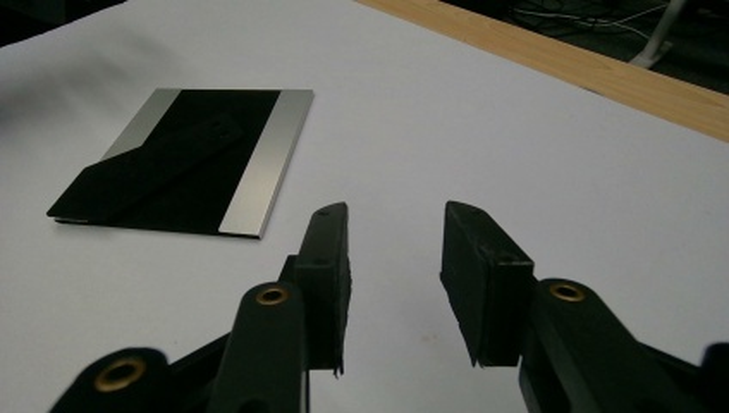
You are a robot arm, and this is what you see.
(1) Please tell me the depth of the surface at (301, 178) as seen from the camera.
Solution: 0.280 metres
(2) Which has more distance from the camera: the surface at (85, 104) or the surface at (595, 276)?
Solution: The surface at (85, 104)
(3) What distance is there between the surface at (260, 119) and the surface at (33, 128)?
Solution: 0.217 metres
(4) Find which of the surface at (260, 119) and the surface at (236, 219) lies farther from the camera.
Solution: The surface at (260, 119)
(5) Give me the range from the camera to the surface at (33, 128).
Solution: 0.343 metres
